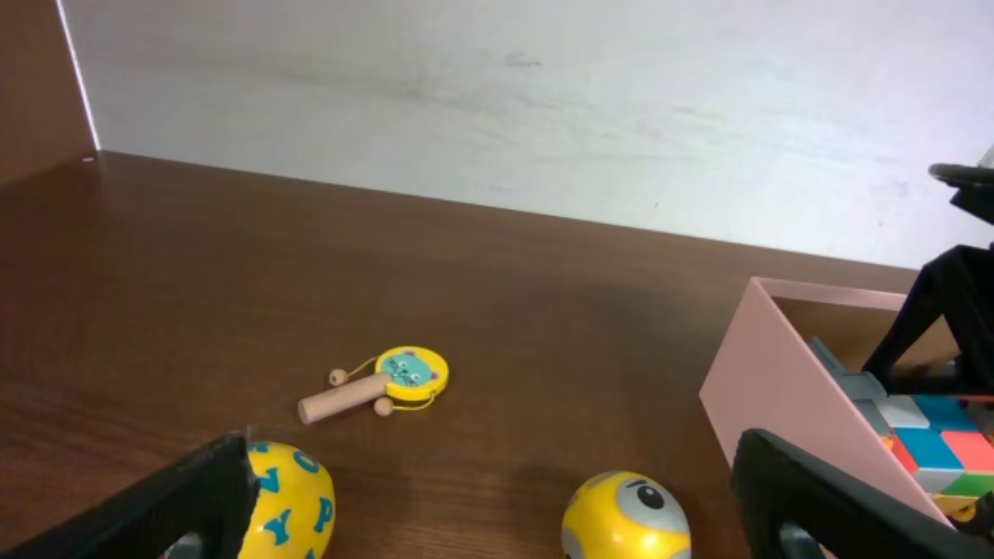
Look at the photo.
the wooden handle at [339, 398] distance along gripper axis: 6.9 in
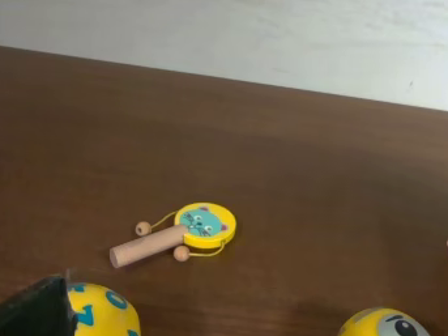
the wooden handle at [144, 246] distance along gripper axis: 6.9 in
